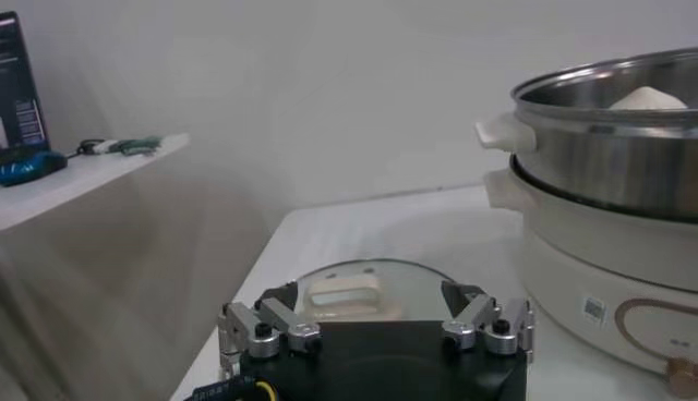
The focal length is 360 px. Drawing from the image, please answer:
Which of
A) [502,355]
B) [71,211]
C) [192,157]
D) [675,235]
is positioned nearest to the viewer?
[502,355]

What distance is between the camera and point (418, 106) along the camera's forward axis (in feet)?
2.173

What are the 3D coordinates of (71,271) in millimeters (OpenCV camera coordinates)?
(-701, 169, 884)

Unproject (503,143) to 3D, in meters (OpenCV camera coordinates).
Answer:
(0.134, -0.054, 0.318)

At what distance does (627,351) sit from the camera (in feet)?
0.932

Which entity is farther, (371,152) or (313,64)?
(371,152)

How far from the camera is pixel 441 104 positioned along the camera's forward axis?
0.658 meters

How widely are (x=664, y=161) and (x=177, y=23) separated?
732 mm

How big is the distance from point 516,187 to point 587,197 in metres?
0.074

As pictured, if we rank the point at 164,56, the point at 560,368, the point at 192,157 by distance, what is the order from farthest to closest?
1. the point at 192,157
2. the point at 164,56
3. the point at 560,368

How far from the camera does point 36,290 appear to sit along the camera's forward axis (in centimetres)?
91.5

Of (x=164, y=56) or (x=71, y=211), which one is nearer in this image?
(x=164, y=56)

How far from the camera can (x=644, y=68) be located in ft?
1.324

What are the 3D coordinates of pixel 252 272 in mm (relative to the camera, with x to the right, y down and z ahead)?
(-155, 107, 554)

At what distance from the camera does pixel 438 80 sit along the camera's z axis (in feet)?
2.106

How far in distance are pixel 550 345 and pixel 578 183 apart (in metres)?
0.160

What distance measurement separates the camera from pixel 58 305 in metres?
0.931

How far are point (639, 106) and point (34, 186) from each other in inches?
26.34

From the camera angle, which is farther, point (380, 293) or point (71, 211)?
point (71, 211)

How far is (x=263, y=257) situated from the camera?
0.593m

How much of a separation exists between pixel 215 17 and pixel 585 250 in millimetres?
669

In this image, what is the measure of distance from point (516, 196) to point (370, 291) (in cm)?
16.8

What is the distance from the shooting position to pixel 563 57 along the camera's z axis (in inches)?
23.93
